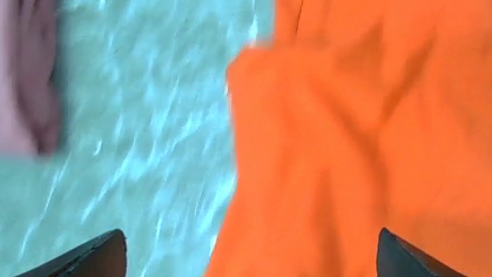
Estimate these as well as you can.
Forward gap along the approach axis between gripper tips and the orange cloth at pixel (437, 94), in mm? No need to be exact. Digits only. 123
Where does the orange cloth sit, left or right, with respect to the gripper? right
